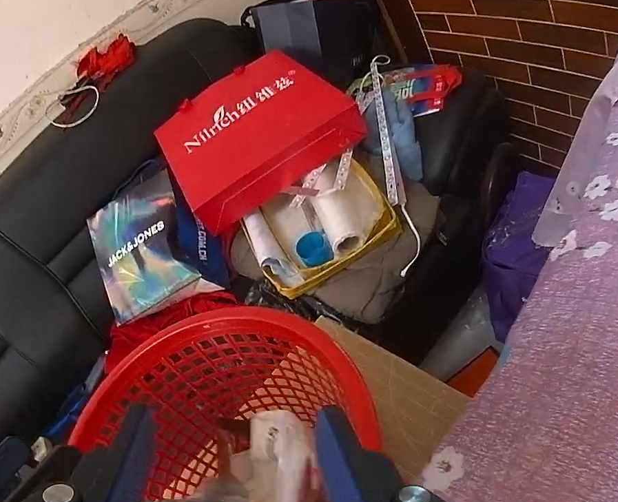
If I'm looking through this camera, how far away is point [554, 81]?
Options: 73.8 cm | 35.4 cm
73.8 cm
From where this photo was taken, how far away is point [525, 181]?
Options: 94.0 cm | 21.2 cm | 197.9 cm | 44.6 cm
94.0 cm
If I'm looking through this camera, how far away is point [510, 49]?
Options: 162.8 cm | 37.1 cm | 77.7 cm | 340.8 cm
77.7 cm
depth of point [587, 346]
Options: 18.7 cm | 12.9 cm
18.7 cm
Please tell me the depth of point [486, 246] as seen from the camera.
Options: 56.6 cm | 86.3 cm
86.3 cm
200 cm — is point [450, 336] closer than that to the camera?
Options: Yes | No
Yes
From point [587, 346], how far is point [486, 246]?
Options: 71.8 cm | 30.9 cm | 109.6 cm | 47.1 cm
71.8 cm
Please estimate how far point [52, 277] lies from point [510, 49].
Options: 116.0 cm | 246.2 cm
116.0 cm
